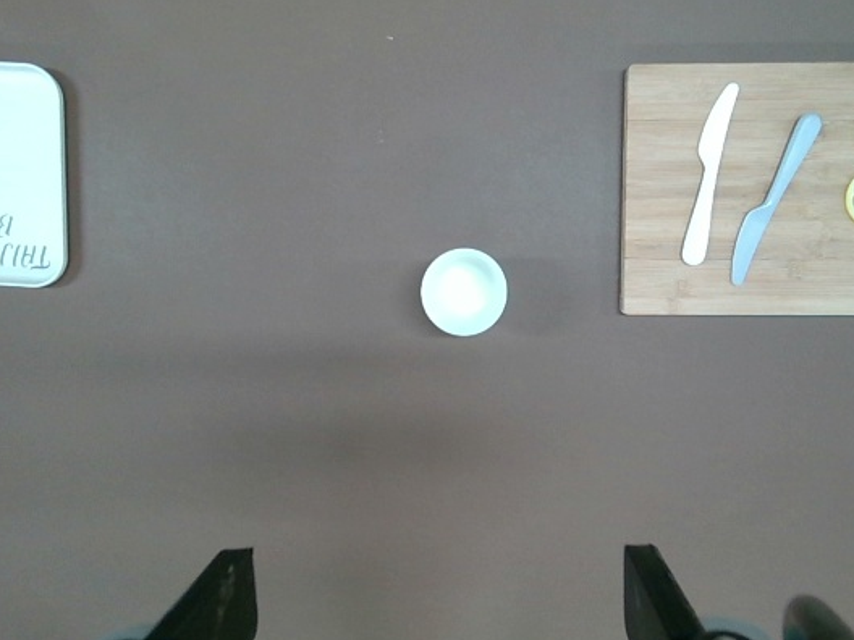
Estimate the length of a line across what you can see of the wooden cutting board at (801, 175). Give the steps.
True span ~ 23.8 cm
Edges: (801, 63), (801, 314)
Span in the image = 314 - 63 = 251 px
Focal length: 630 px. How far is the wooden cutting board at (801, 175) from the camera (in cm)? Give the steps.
Depth = focal length * true span / span in the image = 630 * 23.8 / 251 = 59.7 cm
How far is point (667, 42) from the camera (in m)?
0.600
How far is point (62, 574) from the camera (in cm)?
68.0
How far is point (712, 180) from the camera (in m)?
0.598
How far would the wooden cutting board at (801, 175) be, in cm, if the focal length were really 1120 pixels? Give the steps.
Depth = focal length * true span / span in the image = 1120 * 23.8 / 251 = 106.2 cm
